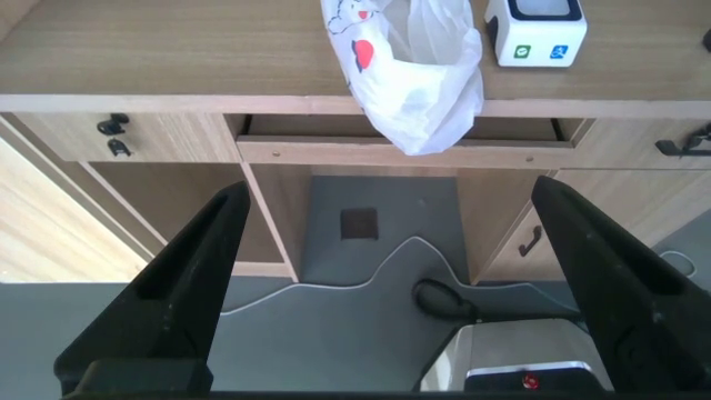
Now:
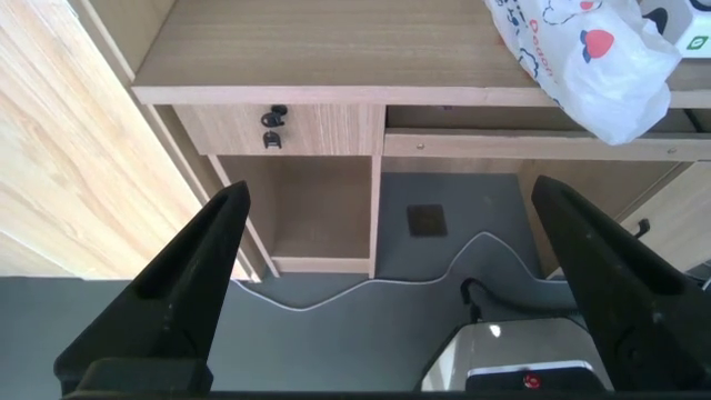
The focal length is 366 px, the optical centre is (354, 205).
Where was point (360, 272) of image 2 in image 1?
[283, 276]
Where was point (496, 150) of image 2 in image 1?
[353, 157]
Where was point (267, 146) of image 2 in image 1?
[115, 153]
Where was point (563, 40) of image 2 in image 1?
[343, 50]
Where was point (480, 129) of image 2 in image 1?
[333, 136]
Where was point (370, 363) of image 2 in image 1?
[285, 367]
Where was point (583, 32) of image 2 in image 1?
[353, 42]
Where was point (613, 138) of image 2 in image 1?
[407, 148]
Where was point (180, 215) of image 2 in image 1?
[66, 217]
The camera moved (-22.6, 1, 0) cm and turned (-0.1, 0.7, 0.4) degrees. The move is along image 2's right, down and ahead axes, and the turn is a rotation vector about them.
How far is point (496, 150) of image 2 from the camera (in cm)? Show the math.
Same point in image 1: (353, 157)
Lens distortion: small
With the camera's turn undone = (353, 157) rotated by (0.1, -0.7, -0.4) degrees = (348, 156)
Disparity in x = 348 − 496 = -148 px
Pixels from centre = 348 − 354 = -6 px
Depth = (focal length × move right − pixels from centre × move ahead) ÷ disparity = (366 × (-22.6) − (-6) × 0) ÷ (-148) = (-8271.6 − 0) ÷ (-148) = -8271.6 ÷ (-148) = 55.9 cm
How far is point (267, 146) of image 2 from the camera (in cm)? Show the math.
Same point in image 1: (115, 153)
Lens distortion: small
With the camera's turn undone = (115, 153) rotated by (0.1, -0.7, -0.4) degrees = (108, 154)
Disparity in x = 108 − 267 = -159 px
Pixels from centre = 108 − 354 = -246 px
Depth = (focal length × move right − pixels from centre × move ahead) ÷ disparity = (366 × (-22.6) − (-246) × 0) ÷ (-159) = (-8271.6 − 0) ÷ (-159) = -8271.6 ÷ (-159) = 52.0 cm
